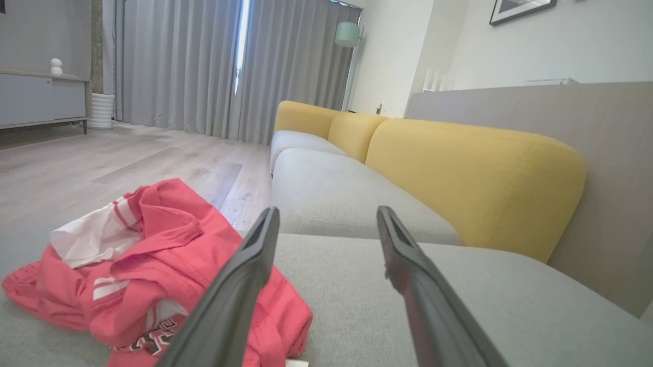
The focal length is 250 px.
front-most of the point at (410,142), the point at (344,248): the point at (344,248)
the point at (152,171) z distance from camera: 1.7 metres
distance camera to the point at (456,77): 1.8 metres
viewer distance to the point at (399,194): 1.0 metres
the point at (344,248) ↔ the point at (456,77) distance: 1.9 metres
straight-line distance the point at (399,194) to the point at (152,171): 1.6 metres
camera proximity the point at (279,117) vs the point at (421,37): the point at (421,37)
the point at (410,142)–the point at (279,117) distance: 1.9 metres
